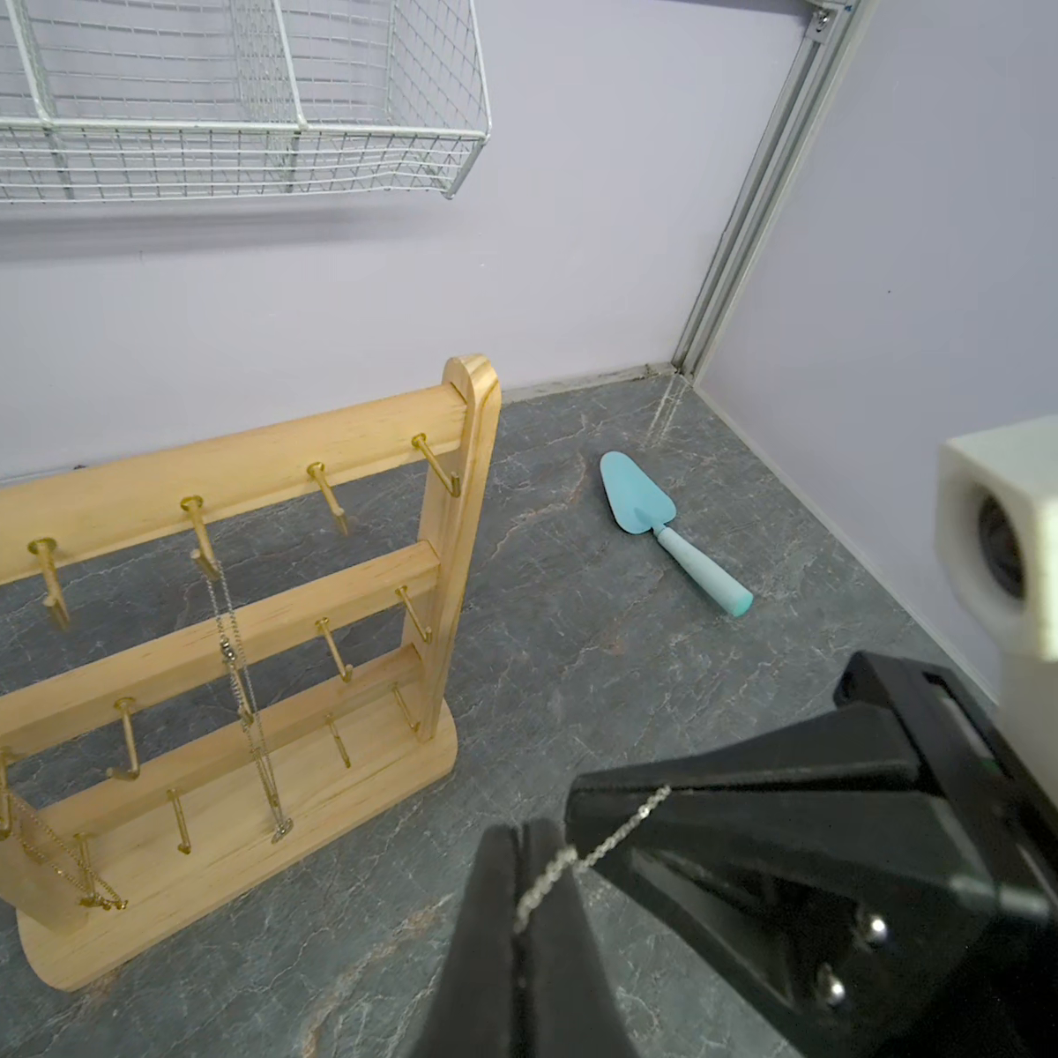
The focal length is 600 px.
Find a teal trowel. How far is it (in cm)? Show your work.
Pixel: (642, 504)
Edge pixels: (600, 467), (745, 612)
Apparent size = √((745 − 600)² + (612 − 467)²) = 205 px
Physical size ≈ 19.1 cm
Depth = focal length × physical size ÷ apparent size = 600 × 19.1 ÷ 205 = 55.9 cm
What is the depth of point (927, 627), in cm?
58.4
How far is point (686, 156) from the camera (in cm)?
62.9
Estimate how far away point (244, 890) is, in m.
0.343
